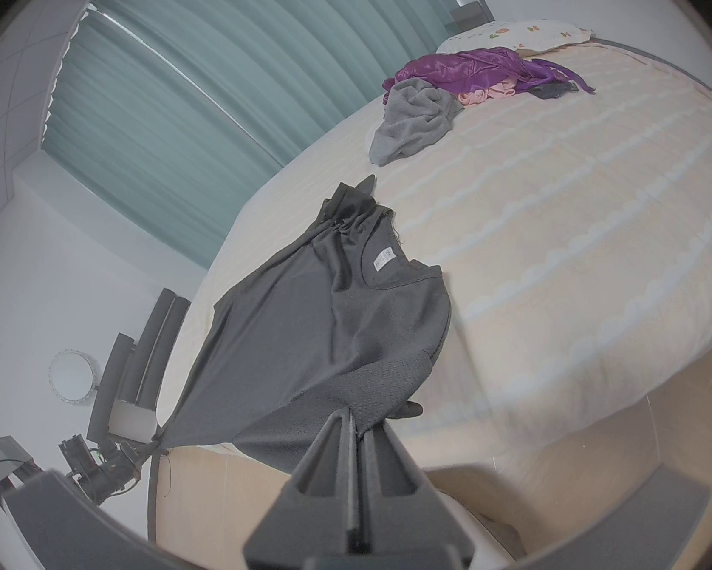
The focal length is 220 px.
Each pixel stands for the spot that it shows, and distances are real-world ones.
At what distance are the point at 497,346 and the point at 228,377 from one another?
41.4 cm

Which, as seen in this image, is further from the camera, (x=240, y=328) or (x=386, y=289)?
(x=240, y=328)

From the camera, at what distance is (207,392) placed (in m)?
0.367

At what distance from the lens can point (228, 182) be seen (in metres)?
1.585

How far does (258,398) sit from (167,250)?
8.700 feet

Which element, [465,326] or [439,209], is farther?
[439,209]

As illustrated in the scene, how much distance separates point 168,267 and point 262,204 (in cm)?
187.4

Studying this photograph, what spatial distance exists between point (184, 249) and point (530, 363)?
112.33 inches

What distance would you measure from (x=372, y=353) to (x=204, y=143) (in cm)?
197.6

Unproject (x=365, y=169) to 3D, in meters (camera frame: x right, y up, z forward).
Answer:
(0.021, 0.263, 0.471)

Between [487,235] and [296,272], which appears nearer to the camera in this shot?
[487,235]

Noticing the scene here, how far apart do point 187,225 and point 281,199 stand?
70.31 inches

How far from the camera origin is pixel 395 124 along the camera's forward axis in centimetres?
37.4

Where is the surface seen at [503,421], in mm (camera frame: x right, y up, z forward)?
(110, -100, 127)

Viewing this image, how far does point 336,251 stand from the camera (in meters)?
0.337

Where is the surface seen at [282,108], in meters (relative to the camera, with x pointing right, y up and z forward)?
(-0.492, 1.207, 1.224)

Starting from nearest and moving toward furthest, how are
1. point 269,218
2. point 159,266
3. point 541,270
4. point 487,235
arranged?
point 541,270 < point 487,235 < point 269,218 < point 159,266

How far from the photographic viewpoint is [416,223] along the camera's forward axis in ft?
0.932

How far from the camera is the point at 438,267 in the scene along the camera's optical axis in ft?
0.700

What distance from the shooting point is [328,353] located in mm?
236

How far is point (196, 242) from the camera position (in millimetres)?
2021

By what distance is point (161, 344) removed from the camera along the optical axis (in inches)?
64.33

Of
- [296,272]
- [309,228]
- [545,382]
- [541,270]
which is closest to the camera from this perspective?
[545,382]
